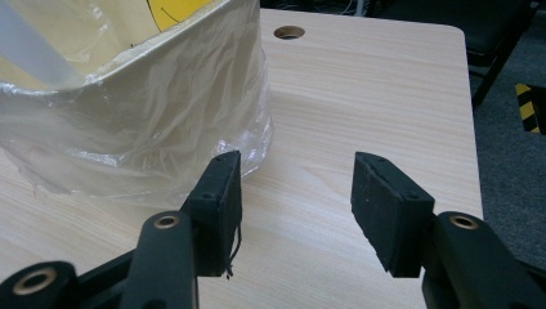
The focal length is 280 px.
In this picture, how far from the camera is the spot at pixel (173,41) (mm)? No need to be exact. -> 128
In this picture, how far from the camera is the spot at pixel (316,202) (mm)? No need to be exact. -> 233
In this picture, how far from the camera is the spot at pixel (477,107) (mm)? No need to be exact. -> 1226
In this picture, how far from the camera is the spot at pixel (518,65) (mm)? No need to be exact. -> 1421
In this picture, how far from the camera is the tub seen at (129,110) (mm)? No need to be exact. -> 119
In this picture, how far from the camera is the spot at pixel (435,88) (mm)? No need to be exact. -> 325
